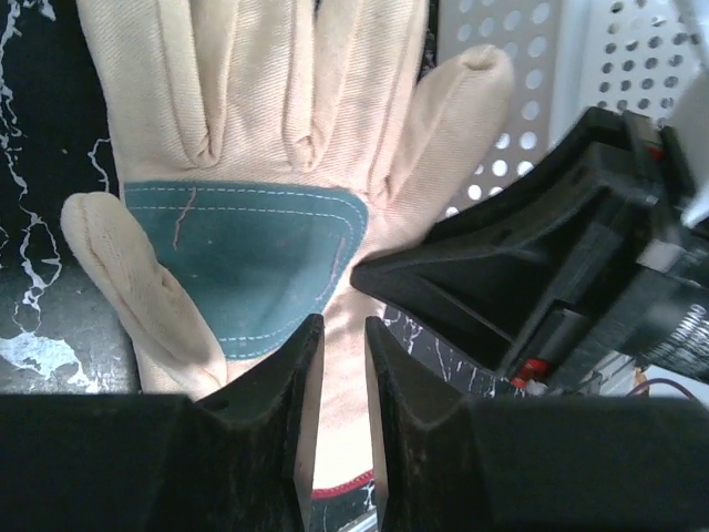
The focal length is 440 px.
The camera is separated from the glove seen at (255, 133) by 0.148 m.
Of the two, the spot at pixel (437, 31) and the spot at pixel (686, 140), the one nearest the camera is the spot at pixel (686, 140).
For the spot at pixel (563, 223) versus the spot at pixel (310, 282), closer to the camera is the spot at pixel (563, 223).
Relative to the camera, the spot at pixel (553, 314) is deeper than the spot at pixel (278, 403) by 0.078 m.
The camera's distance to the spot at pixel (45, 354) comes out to 0.161 m.
